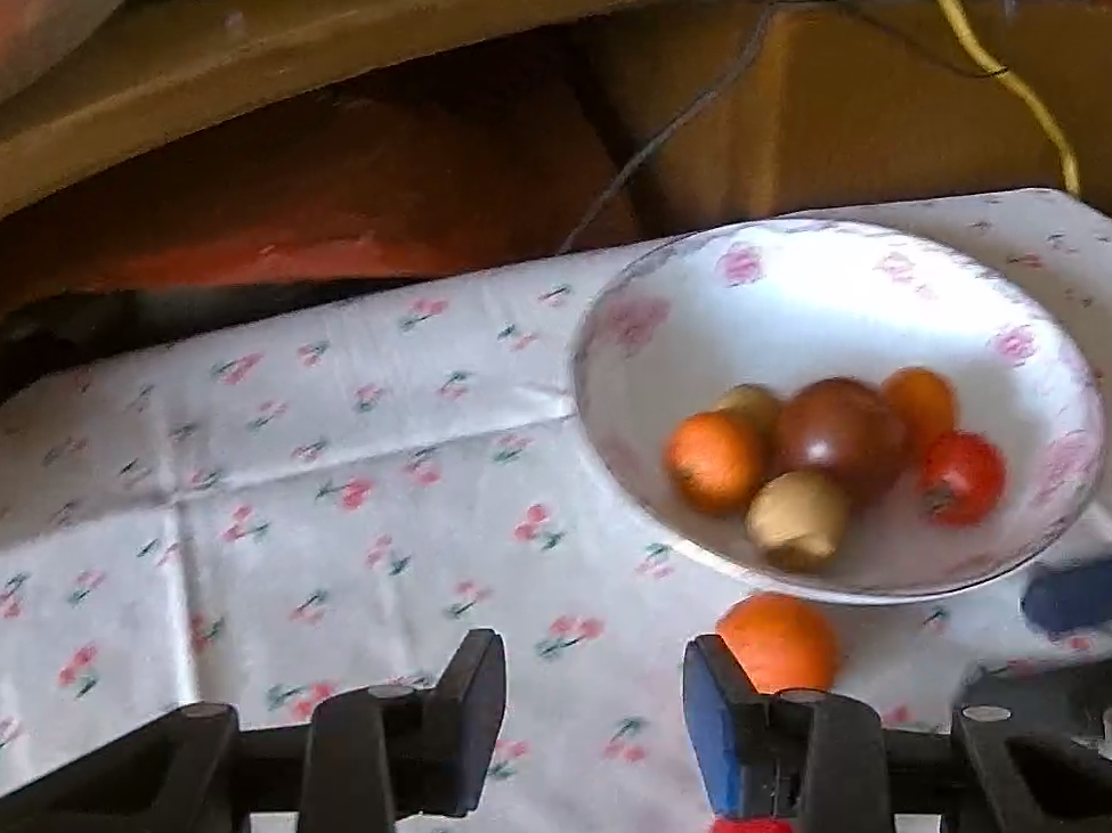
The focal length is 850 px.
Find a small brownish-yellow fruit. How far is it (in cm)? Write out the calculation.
Position in the image: (800, 509)
Endpoints: (753, 501), (842, 537)
Size in pixels = √((842 - 753)² + (537 - 501)²) = 96 px
Real size ≈ 2.7 cm
Distance from the camera = focal length · real size / size in pixels = 850 · 2.7 / 96 = 23.9 cm
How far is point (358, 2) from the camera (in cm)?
24.0
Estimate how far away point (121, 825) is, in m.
0.064
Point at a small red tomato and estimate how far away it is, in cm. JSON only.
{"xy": [964, 468], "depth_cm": 24.3}
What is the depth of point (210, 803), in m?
0.074
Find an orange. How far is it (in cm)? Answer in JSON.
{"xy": [780, 638], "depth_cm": 21.0}
